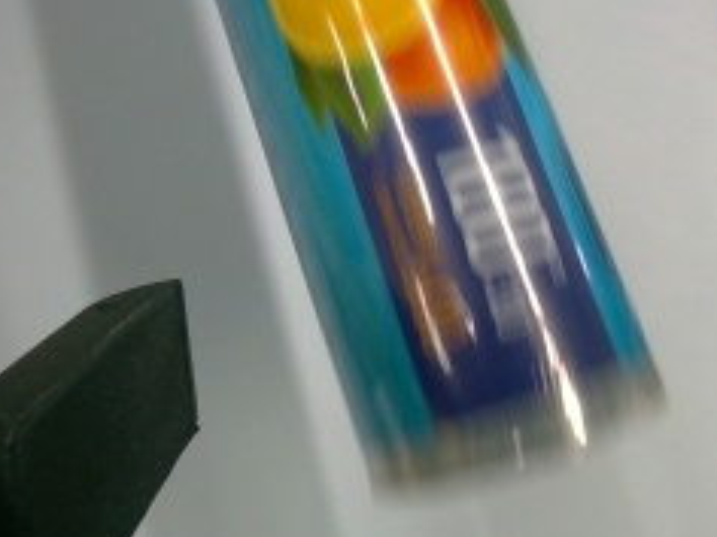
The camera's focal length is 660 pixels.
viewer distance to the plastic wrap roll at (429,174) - 0.12 m
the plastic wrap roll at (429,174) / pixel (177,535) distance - 0.17 m
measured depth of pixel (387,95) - 0.12 m
